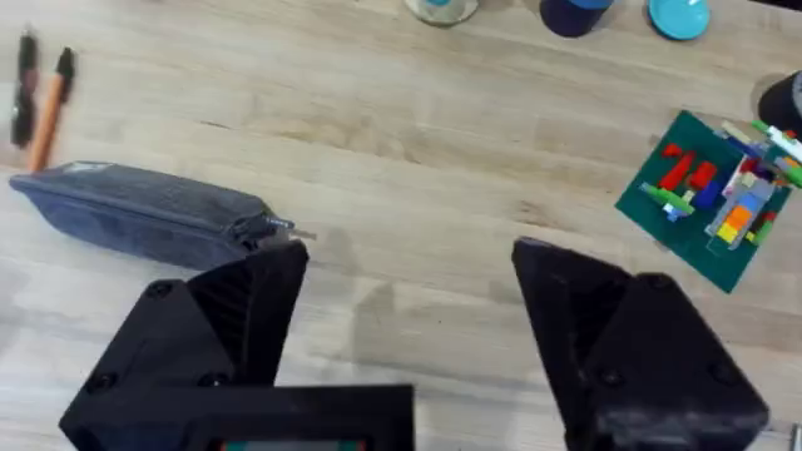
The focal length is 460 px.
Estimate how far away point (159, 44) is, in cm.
52.8
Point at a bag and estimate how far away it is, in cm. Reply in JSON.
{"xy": [143, 216], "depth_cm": 39.5}
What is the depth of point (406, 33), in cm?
55.8
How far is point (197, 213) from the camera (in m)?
0.41
